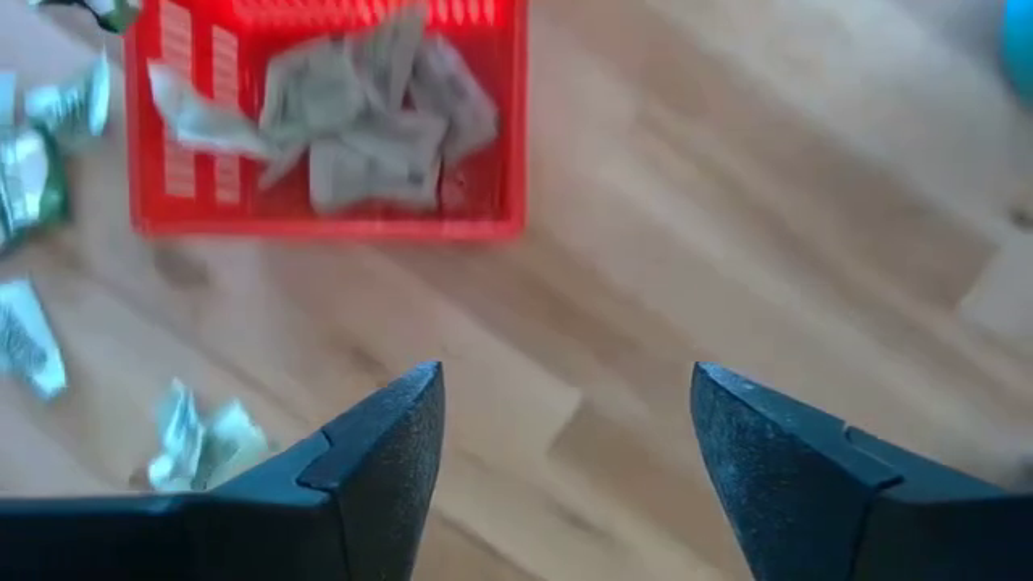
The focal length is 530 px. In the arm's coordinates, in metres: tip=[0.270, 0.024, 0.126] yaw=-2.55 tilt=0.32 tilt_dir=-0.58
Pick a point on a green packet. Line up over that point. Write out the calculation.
Green packet: at (34, 179)
Where the gripper would land: (585, 311)
Offset right in the picture ≈ -0.271 m
Offset up in the picture ≈ 0.063 m
Picture right, in the arm's axes = (cos(yaw), sin(yaw)) = (cos(-2.55), sin(-2.55)) = (-0.830, -0.558)
Picture up, in the arm's axes = (-sin(yaw), cos(yaw)) = (0.558, -0.830)
Move = offset right · picture right + offset up · picture up = -0.271 · (-0.830, -0.558) + 0.063 · (0.558, -0.830) = (0.260, 0.099) m
Target = tip + move = (0.270, 0.024) + (0.260, 0.099) = (0.530, 0.123) m
Distance to move = √(0.260² + 0.099²) = 0.278 m
Already lined up (within 0.02 m)? 0.278 ≥ 0.02, so no
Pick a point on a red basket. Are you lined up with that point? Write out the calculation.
Red basket: at (217, 39)
Where the gripper would land: (585, 311)
Offset right in the picture ≈ -0.165 m
Offset up in the picture ≈ 0.123 m
Picture right, in the arm's axes = (cos(yaw), sin(yaw)) = (cos(-2.55), sin(-2.55)) = (-0.830, -0.558)
Picture up, in the arm's axes = (-sin(yaw), cos(yaw)) = (0.558, -0.830)
Move = offset right · picture right + offset up · picture up = -0.165 · (-0.830, -0.558) + 0.123 · (0.558, -0.830) = (0.206, -0.010) m
Target = tip + move = (0.270, 0.024) + (0.206, -0.010) = (0.476, 0.014) m
Distance to move = √(0.206² + (-0.010)²) = 0.206 m
Lined up (within 0.02 m)? 0.206 ≥ 0.02, so no
